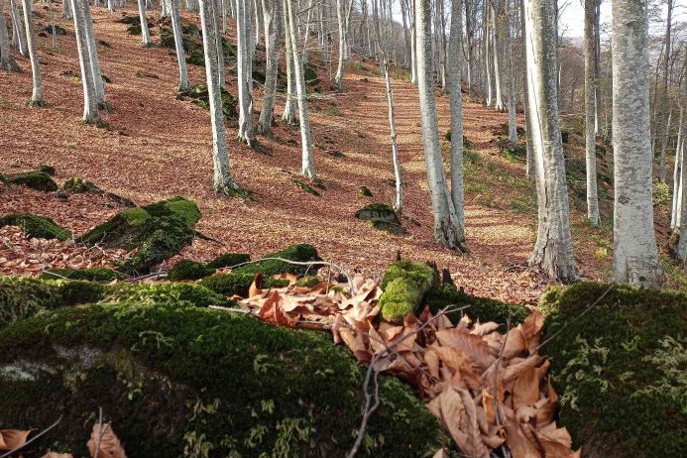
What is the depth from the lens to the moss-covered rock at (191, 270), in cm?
321.1
